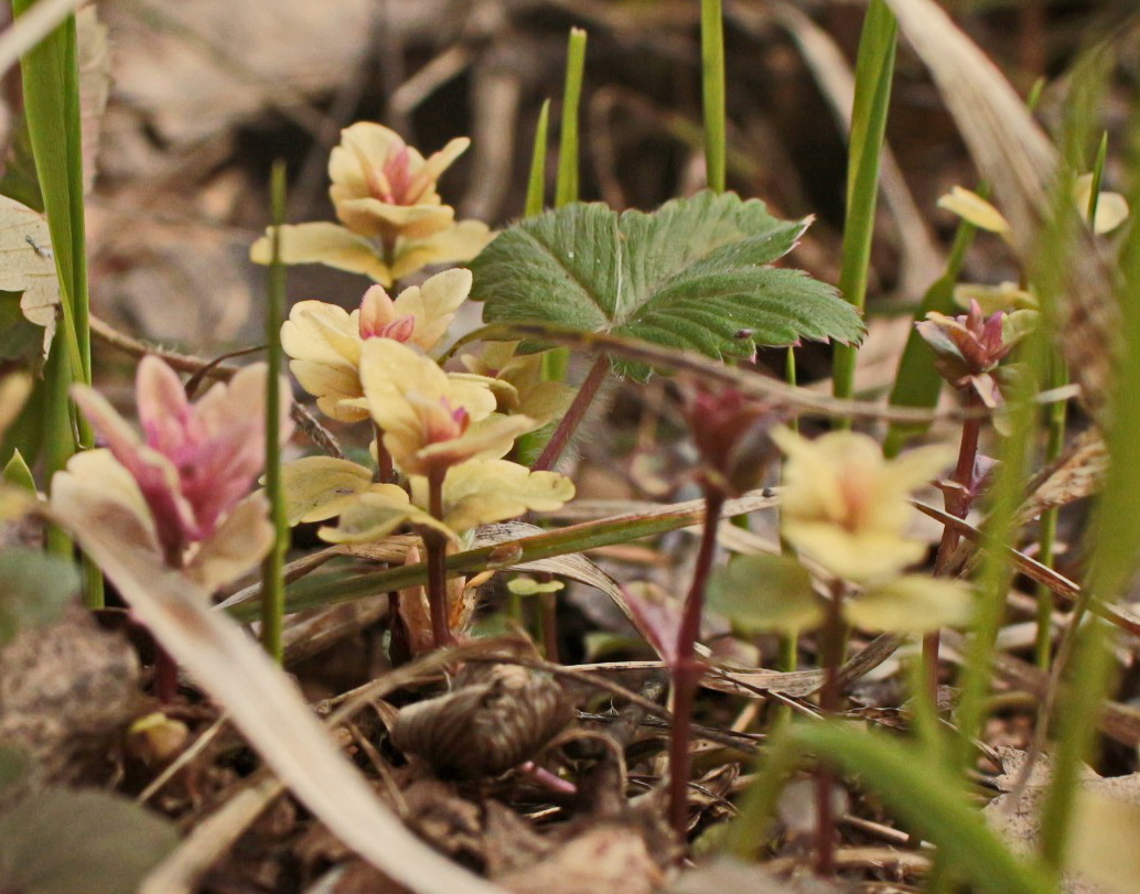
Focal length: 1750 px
Camera-to-green stem at (275, 438) range?
The distance from the camera to the green stem at (275, 438) comes out to 132 mm.
How far is the green leaflet at (662, 277) from where the picture was taken?
From where the picture was taken, the green leaflet at (662, 277) is about 191 mm away.
Find the depth of the reddish plant stem at (690, 670).
The estimated depth of the reddish plant stem at (690, 670) from the camera is 135 mm.
How far does point (24, 275) lie from the point of view of this shot?
Point (24, 275) appears at a camera distance of 189 mm.
depth of point (647, 250)
Point (647, 250) lies at roughly 193 mm from the camera.
